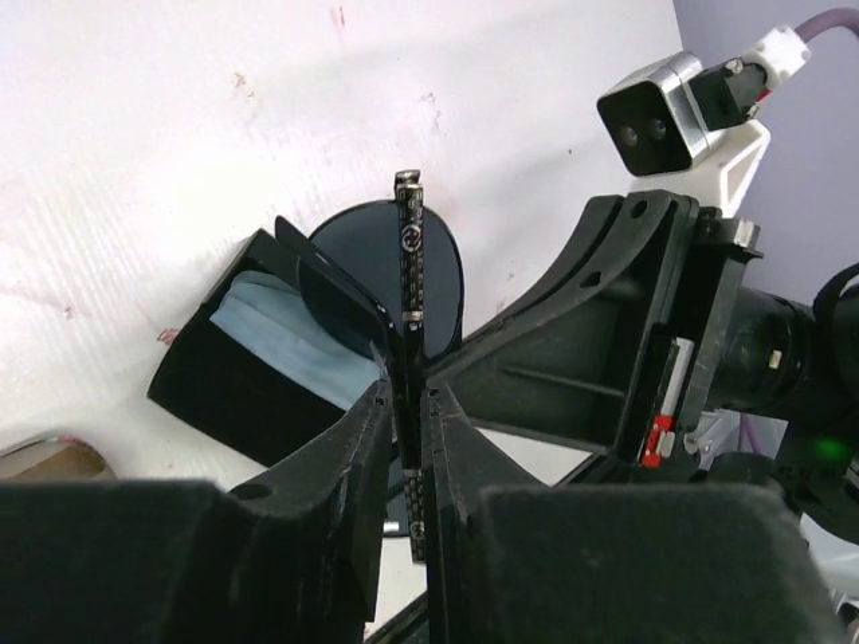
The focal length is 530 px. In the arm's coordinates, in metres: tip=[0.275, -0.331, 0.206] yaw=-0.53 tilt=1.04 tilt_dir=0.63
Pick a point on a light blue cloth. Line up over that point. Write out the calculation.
Light blue cloth: pixel (263, 314)
Where the gripper would land: (247, 371)
Gap right in the picture ≈ 0.009 m
Gap up in the picture ≈ 0.032 m
Picture right, in the arm's axes = (cos(yaw), sin(yaw)) = (cos(-0.53), sin(-0.53)) = (0.863, -0.506)
Picture up, in the arm's axes = (-sin(yaw), cos(yaw)) = (0.506, 0.863)
Move = gap right × picture right + gap up × picture up = 0.009 × (0.863, -0.506) + 0.032 × (0.506, 0.863) = (0.024, 0.023) m
Target = tip + move = (0.275, -0.331) + (0.024, 0.023) = (0.299, -0.308) m
Length of the move = √(0.024² + 0.023²) = 0.033 m
Lined up to begin with (within 0.02 m)? 0.033 ≥ 0.02, so no
